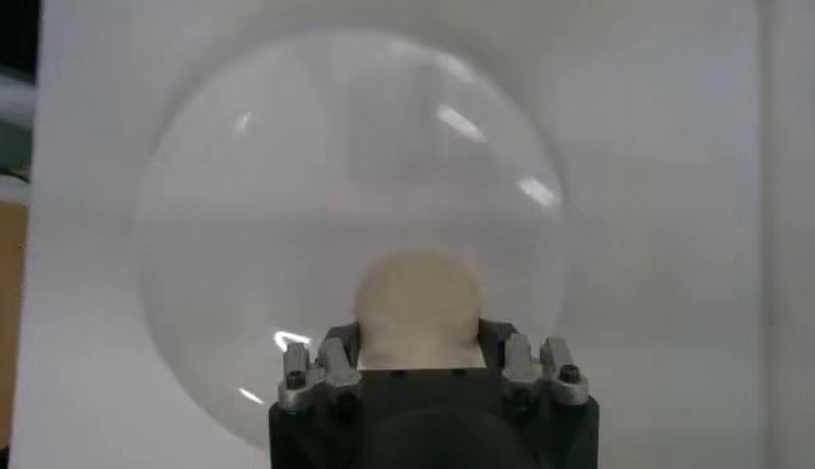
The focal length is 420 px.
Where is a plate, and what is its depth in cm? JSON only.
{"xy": [256, 217], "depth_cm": 32.0}
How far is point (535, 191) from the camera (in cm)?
33.6
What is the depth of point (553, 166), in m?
0.352
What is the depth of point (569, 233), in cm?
35.1
